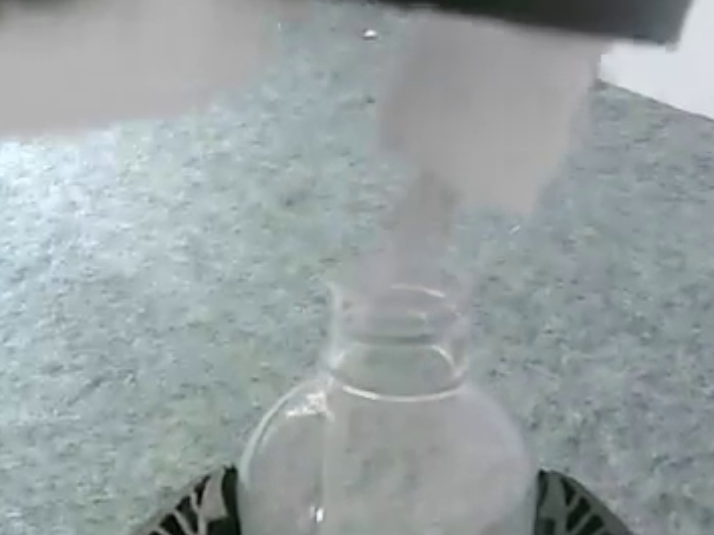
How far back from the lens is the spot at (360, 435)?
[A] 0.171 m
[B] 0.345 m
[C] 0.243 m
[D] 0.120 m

[D]

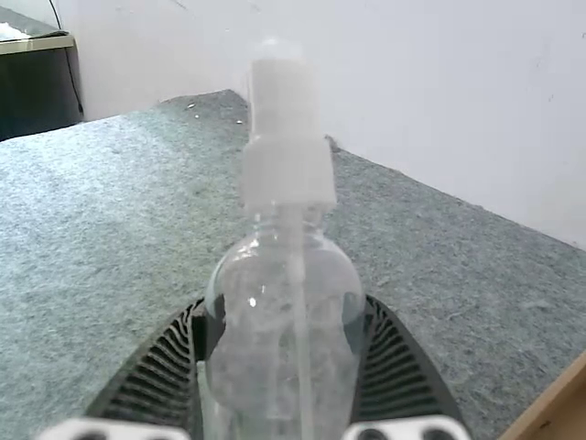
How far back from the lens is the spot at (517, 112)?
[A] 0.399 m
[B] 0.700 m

[A]

